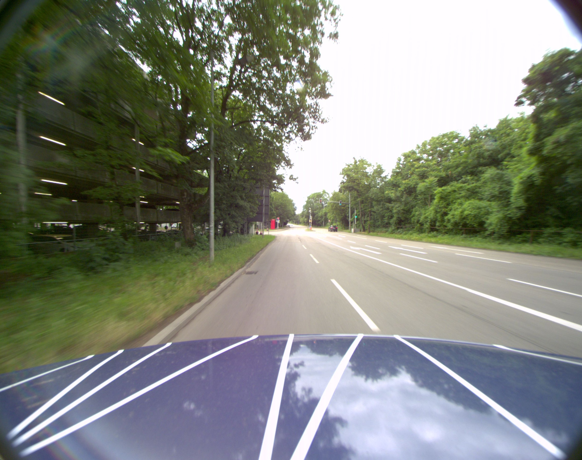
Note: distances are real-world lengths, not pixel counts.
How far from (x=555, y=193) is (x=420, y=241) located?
9.53 meters

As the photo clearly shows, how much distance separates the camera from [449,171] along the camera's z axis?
2348 centimetres

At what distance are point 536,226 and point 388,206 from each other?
67.9 feet

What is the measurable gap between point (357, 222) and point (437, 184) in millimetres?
24795

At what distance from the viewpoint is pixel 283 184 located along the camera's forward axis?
17467mm

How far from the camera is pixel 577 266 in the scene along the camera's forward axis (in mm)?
7971

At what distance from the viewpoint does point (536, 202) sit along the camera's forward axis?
12.2 meters

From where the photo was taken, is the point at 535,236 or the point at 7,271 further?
the point at 535,236

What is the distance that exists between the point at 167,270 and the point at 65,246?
1311 cm

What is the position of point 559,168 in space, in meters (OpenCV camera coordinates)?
(14.72, -3.51, 11.26)

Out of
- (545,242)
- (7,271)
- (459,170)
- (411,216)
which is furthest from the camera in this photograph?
(411,216)

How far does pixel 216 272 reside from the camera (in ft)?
21.4

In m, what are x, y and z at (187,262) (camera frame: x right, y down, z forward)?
(-4.43, 1.30, 8.64)

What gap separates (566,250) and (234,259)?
15852 millimetres

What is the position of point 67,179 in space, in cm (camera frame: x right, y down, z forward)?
(-1456, -343, 1322)

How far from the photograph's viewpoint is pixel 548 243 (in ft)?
38.6

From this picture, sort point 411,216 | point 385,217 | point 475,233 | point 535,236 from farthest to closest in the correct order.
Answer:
point 385,217 → point 411,216 → point 475,233 → point 535,236

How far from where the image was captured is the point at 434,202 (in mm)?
23513

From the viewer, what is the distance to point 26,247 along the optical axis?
15.2ft

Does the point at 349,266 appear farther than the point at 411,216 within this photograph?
No

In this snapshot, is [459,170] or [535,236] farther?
[459,170]

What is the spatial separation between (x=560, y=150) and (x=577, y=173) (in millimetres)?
2071

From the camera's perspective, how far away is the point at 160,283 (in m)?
5.50
